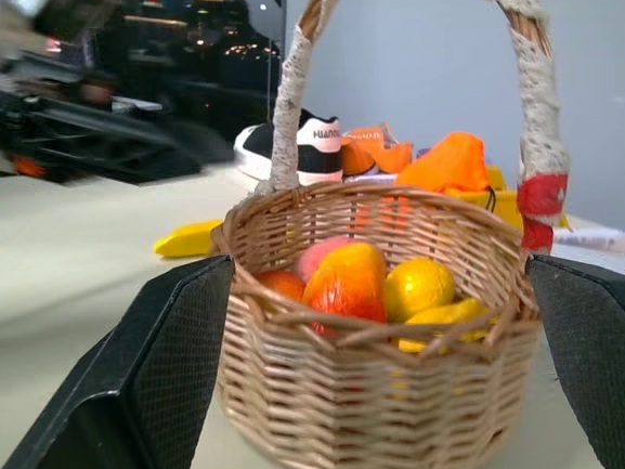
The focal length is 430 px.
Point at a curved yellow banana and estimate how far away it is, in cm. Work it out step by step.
Location: (191, 239)
Endpoints: (186, 225), (192, 255)
Apparent span = sqrt((192 - 186)^2 + (255 - 225)^2) = 31 px
Real span ≈ 3.0 cm
Distance = focal length * real span / apparent span = 430 * 3.0 / 31 = 41.6 cm
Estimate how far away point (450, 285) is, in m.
0.305
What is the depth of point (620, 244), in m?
0.540
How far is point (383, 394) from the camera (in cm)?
18.3
